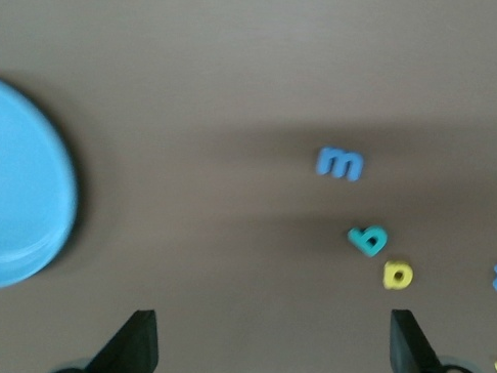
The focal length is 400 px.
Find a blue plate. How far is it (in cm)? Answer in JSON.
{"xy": [23, 179], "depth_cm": 35.0}
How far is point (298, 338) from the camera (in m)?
0.395
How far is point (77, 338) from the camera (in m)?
0.400
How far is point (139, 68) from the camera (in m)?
0.332
